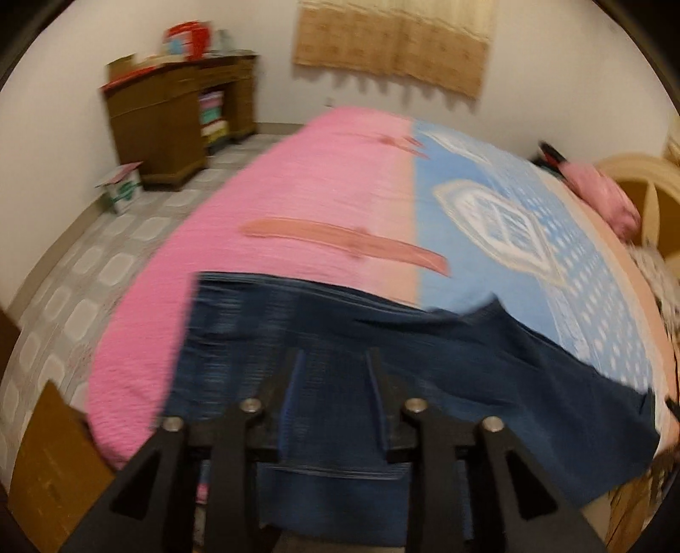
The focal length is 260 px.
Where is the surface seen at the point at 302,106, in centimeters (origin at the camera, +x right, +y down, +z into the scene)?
(-25.6, -151.6, 177.1)

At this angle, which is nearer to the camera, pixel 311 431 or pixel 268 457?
pixel 268 457

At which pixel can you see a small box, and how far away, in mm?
(123, 187), 1020 mm

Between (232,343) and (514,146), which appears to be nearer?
(232,343)

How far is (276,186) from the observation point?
38.1 cm

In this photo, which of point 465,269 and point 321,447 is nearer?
point 321,447

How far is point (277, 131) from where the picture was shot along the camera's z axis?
1.931m

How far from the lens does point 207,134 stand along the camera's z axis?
1410mm

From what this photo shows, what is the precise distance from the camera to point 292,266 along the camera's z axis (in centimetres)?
27.6

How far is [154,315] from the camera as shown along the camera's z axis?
0.236m

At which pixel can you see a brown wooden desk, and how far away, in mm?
(179,118), 1001 mm

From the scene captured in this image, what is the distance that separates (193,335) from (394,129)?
33.90 inches

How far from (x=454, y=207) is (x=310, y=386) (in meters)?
0.428

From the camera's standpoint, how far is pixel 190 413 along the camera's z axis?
159 mm

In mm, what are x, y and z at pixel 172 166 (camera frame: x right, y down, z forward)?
(-898, -689, 1135)

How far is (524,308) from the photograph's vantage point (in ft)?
0.965

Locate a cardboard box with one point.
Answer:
[55, 467]

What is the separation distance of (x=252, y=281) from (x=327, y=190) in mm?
231

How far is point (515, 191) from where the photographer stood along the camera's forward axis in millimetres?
616

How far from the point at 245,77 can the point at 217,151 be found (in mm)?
638
